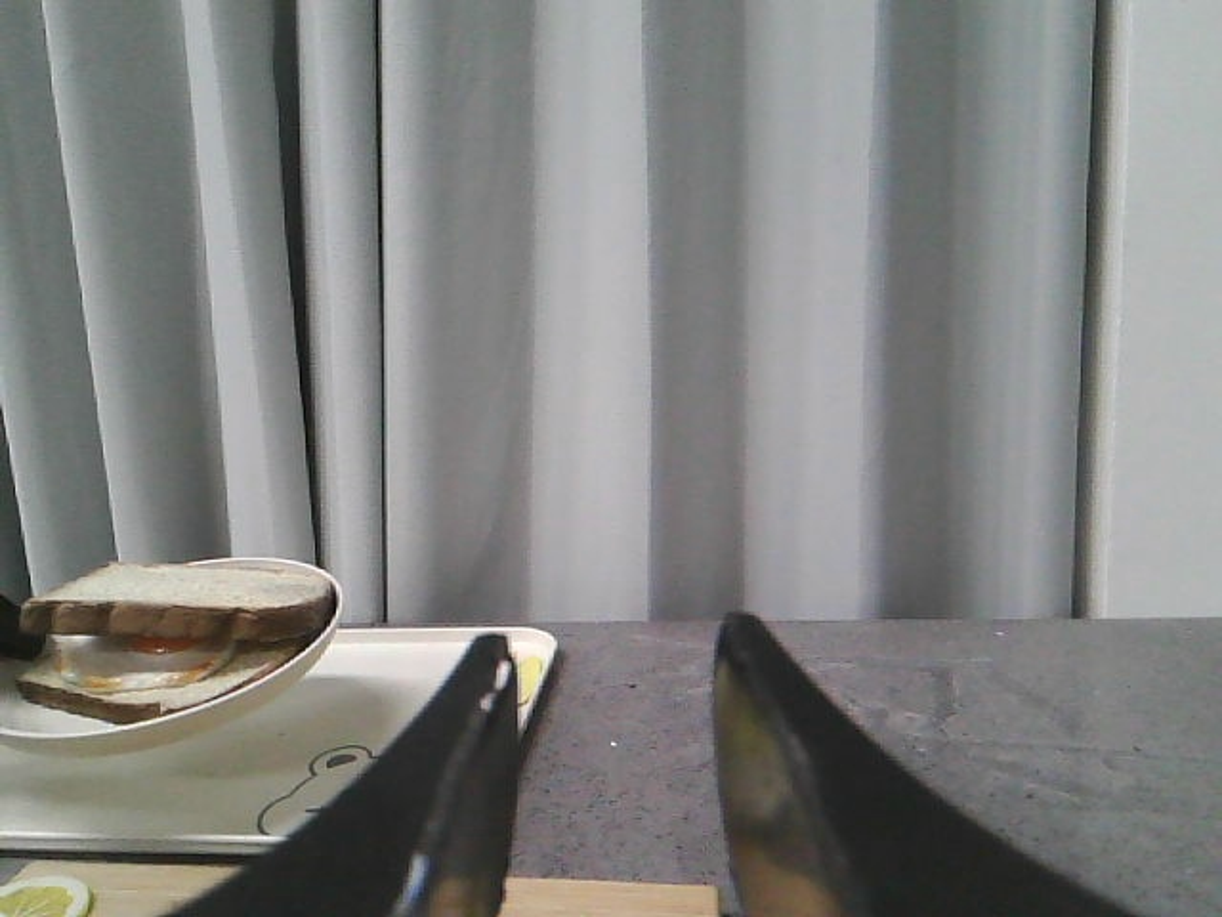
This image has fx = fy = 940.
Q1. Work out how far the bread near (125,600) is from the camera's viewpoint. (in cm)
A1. 53

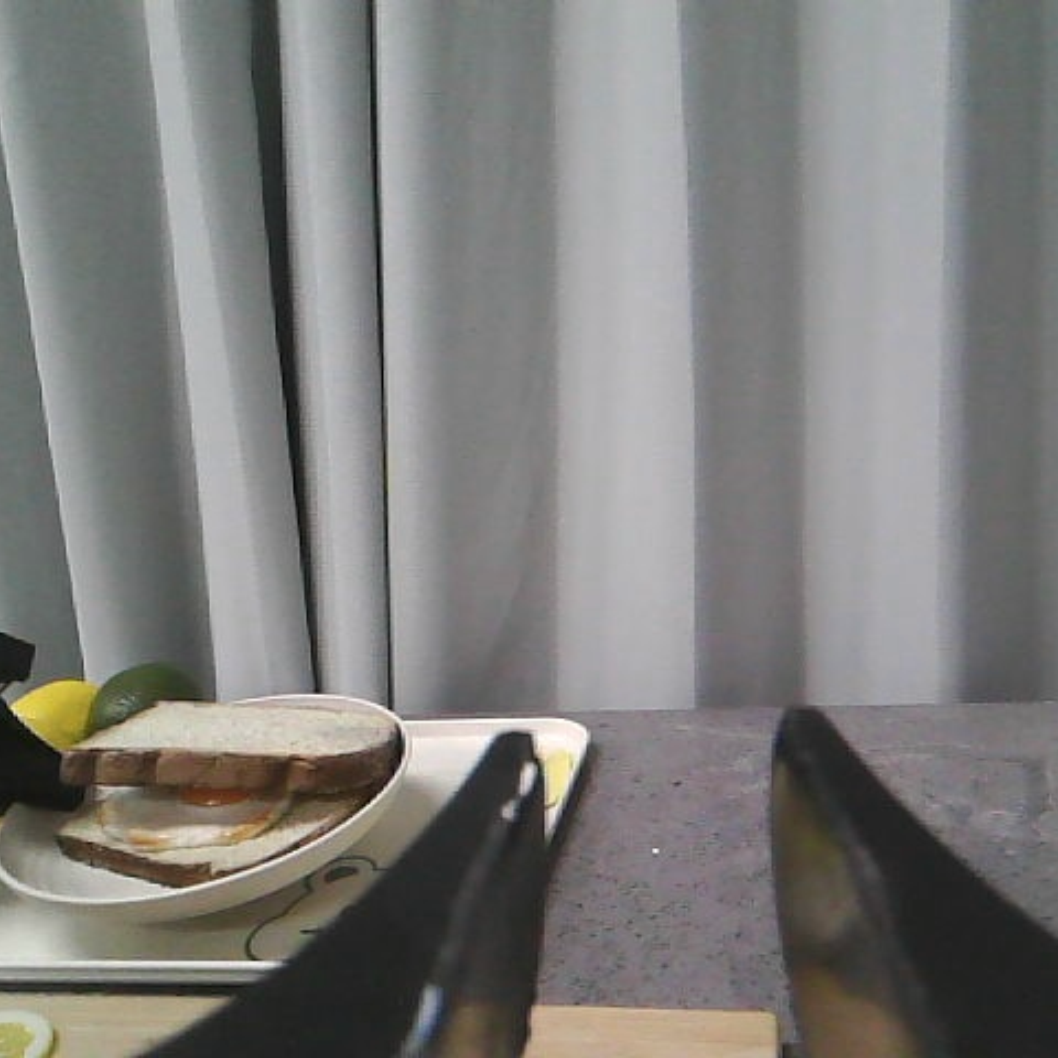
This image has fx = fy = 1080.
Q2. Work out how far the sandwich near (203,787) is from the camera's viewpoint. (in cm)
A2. 53

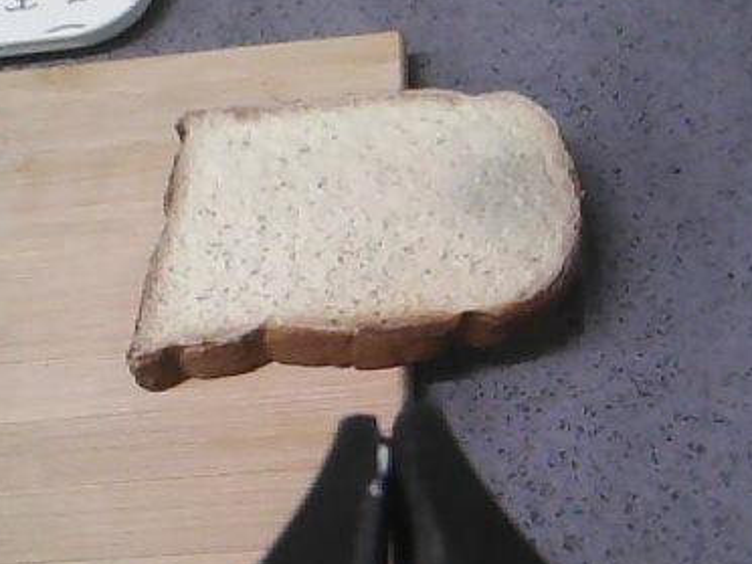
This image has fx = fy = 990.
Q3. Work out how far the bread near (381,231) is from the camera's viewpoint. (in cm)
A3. 31

